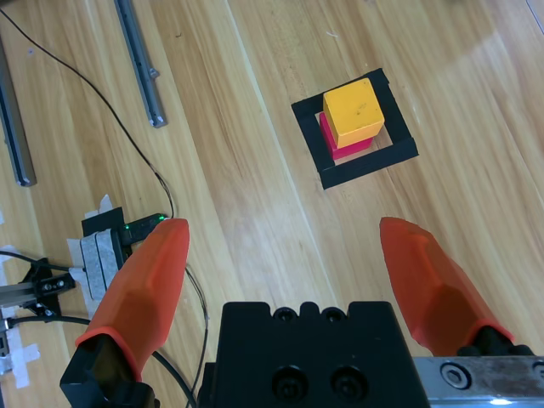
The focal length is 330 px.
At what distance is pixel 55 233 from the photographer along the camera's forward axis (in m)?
0.405

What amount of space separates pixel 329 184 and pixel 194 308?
0.654ft

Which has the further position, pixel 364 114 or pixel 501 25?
pixel 501 25

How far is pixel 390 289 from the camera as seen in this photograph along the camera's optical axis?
332 mm

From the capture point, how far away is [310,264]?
1.140 feet

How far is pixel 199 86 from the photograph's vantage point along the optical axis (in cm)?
38.8

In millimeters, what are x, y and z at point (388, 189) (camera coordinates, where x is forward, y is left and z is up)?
(340, -119, 22)

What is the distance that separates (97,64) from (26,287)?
281 mm

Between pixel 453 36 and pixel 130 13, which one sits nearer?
pixel 453 36

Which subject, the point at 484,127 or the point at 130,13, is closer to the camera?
the point at 484,127

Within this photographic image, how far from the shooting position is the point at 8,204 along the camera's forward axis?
0.420 meters

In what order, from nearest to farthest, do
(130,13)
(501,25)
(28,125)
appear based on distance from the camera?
(501,25)
(130,13)
(28,125)

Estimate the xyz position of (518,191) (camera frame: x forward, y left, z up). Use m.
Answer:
(0.318, -0.238, 0.019)

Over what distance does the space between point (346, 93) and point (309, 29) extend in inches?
5.66

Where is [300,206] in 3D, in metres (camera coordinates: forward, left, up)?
(0.355, -0.030, 0.005)

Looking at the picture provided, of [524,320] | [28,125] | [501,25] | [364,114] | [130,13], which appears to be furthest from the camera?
[28,125]

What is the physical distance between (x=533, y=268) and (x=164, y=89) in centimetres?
43.2

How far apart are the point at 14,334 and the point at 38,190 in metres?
0.178

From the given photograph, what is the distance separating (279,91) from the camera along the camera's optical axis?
0.370 metres

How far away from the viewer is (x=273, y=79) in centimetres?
37.3

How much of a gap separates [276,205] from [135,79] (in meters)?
0.235

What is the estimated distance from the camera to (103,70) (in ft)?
1.357

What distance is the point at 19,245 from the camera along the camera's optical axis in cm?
41.2
